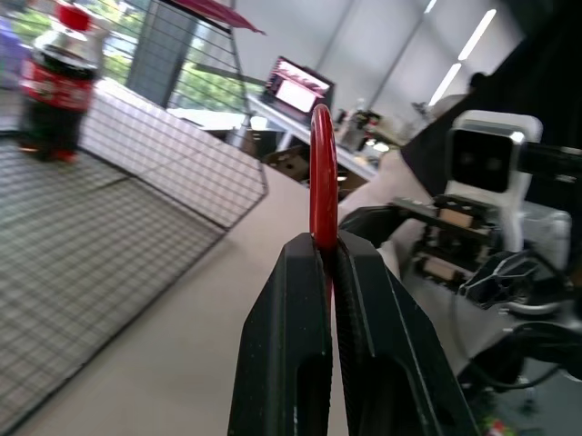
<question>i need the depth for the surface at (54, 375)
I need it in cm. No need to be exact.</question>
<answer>20 cm.</answer>
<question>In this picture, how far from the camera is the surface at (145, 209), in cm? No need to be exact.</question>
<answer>I'd say 39 cm.</answer>
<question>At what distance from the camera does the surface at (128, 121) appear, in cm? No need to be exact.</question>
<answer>Close to 57 cm.</answer>
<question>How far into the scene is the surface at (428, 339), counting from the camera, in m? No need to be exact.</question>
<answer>Approximately 0.06 m.</answer>
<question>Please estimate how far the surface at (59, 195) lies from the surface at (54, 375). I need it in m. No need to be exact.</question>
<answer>It comes to 0.20 m.</answer>
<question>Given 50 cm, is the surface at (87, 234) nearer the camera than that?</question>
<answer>Yes.</answer>
